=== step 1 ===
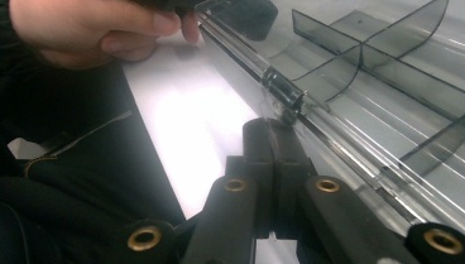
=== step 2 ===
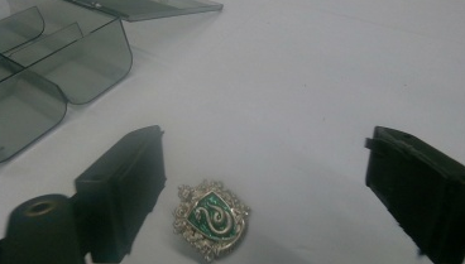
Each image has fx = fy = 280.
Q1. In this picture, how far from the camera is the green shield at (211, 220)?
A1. 5.2 inches

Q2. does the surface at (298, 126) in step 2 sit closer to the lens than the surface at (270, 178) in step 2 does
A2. no

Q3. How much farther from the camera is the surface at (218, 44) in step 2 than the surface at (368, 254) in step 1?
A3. 7.9 inches

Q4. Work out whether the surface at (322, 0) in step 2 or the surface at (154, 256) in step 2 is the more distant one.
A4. the surface at (322, 0) in step 2

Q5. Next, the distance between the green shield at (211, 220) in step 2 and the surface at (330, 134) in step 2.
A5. 3.8 inches

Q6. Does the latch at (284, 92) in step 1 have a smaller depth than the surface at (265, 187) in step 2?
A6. yes

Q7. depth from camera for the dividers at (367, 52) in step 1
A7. 5.7 inches

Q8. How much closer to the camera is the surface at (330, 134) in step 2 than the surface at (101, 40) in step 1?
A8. 1.4 inches

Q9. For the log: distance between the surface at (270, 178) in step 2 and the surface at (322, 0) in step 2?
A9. 9.5 inches

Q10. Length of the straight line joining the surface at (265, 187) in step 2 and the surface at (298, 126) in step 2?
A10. 2.0 inches

